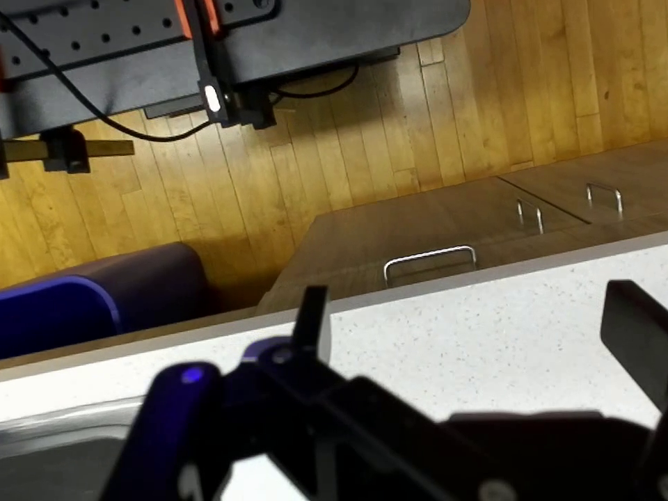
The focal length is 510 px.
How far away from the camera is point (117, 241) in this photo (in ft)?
4.589

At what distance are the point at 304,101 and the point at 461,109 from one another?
389 millimetres

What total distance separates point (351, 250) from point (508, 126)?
2.151 ft

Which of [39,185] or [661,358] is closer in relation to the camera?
[661,358]

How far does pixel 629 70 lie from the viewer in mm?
1164

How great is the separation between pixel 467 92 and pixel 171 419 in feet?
4.096

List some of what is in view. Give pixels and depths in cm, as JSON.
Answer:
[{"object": "blue bin", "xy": [156, 284], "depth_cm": 109.2}]

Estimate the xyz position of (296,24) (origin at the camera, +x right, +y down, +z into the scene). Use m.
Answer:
(-0.029, -0.182, 0.409)

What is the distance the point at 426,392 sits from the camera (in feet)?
1.563

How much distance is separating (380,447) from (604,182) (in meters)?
0.900

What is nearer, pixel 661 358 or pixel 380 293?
pixel 661 358

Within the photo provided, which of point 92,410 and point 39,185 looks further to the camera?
point 39,185

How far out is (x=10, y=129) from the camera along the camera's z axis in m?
0.456

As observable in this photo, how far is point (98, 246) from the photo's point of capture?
1407 millimetres

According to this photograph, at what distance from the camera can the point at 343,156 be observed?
4.226 ft

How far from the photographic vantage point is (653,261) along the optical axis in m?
0.427

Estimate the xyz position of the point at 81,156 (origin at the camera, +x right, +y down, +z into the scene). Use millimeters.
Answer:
(-253, -94, 530)

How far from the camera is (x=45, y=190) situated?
4.527 ft
